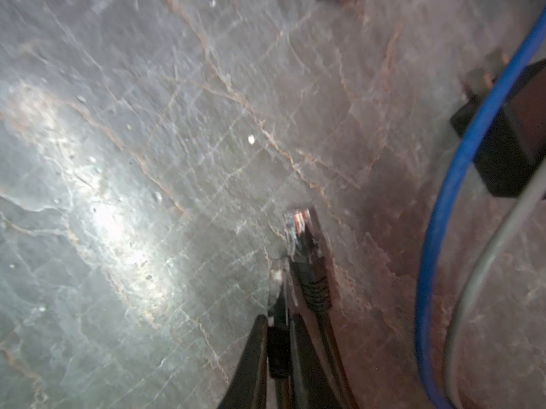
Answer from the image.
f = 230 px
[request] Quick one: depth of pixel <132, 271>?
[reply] Around 98 millimetres.
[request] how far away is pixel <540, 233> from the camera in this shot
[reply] Maybe 136 millimetres.
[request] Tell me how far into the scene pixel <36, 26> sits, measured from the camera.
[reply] It's about 84 millimetres away.
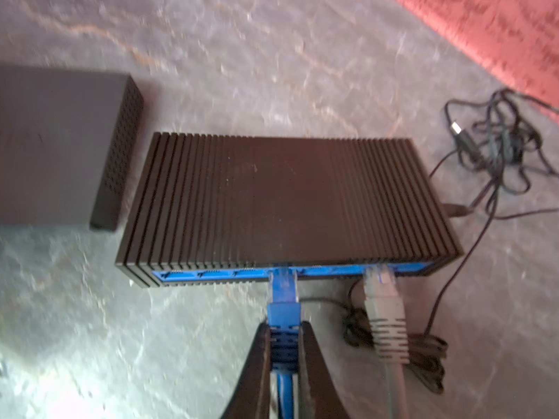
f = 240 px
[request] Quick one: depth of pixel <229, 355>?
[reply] Around 139 millimetres.
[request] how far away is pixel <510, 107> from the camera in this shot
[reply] Maybe 221 millimetres.
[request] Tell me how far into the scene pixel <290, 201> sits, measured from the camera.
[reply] It's about 110 millimetres away.
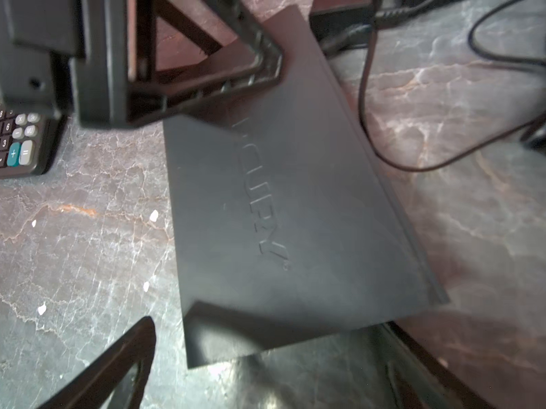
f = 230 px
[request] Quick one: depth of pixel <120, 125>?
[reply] Around 75 millimetres.
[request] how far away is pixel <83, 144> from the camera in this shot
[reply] Maybe 209 millimetres.
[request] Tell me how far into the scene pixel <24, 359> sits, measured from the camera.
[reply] It's about 162 millimetres away.
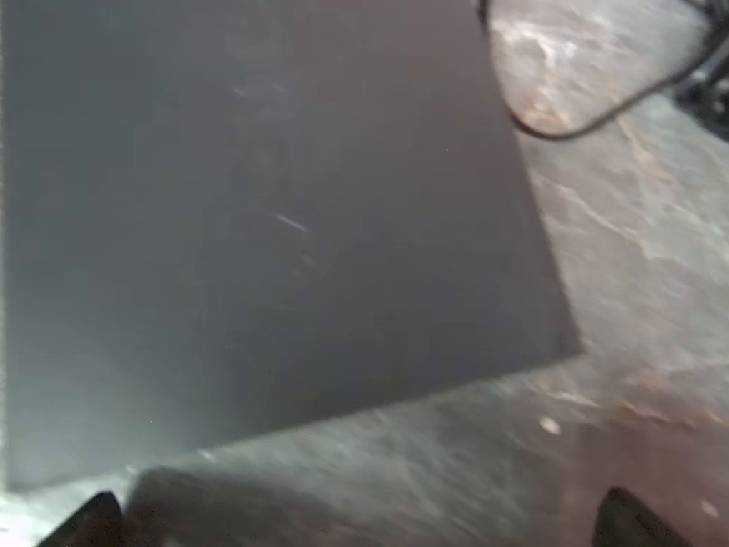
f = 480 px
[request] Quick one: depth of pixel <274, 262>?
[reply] Around 92 millimetres.
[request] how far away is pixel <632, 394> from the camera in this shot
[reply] Maybe 118 millimetres.
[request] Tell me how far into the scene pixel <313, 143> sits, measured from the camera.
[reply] It's about 100 millimetres away.
